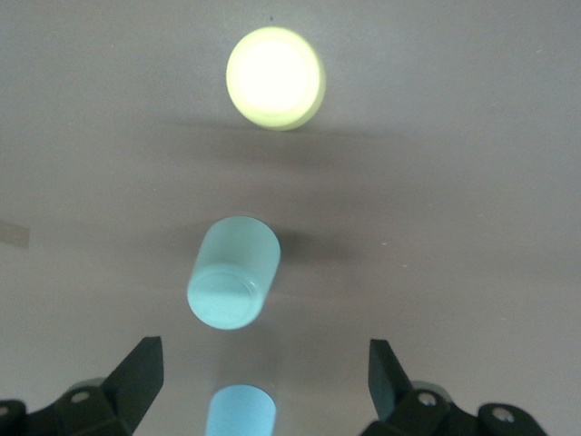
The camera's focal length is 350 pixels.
How far should you strafe to line up with the mint cup in cm? Use a full sentence.
The left/right gap between the gripper fingers and the mint cup measures 3.1 cm to the left.
Along the viewing direction, how far away is the mint cup in cm? Use a full sentence.
The mint cup sits 24.8 cm from the camera.
